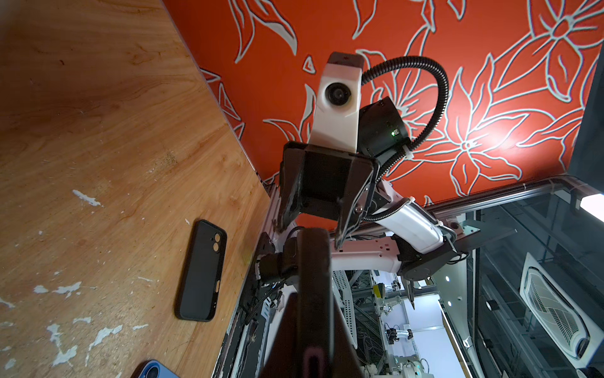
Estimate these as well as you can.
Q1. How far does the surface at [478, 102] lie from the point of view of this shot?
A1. From the viewpoint of this photo, the surface at [478, 102] is 23.5in away.

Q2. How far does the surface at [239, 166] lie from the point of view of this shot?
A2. From the viewpoint of this photo, the surface at [239, 166] is 22.8in away.

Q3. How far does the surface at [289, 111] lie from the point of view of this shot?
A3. From the viewpoint of this photo, the surface at [289, 111] is 25.4in away.

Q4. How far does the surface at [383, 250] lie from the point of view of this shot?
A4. From the viewpoint of this photo, the surface at [383, 250] is 18.0in away.

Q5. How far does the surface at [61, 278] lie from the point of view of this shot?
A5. From the viewpoint of this photo, the surface at [61, 278] is 8.3in away.

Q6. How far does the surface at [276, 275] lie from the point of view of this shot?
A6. From the viewpoint of this photo, the surface at [276, 275] is 19.0in away.

